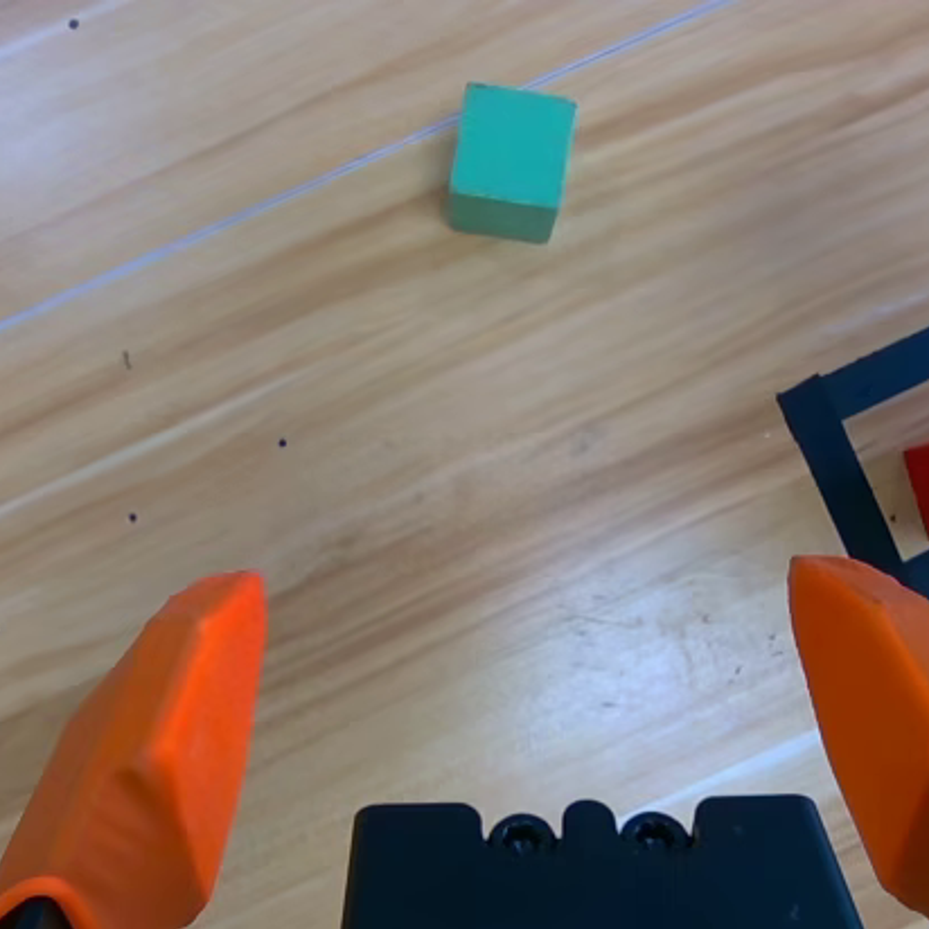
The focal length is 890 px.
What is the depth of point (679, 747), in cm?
36.0
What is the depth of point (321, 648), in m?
0.36
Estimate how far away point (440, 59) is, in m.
0.35
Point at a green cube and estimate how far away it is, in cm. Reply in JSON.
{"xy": [512, 145], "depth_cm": 31.4}
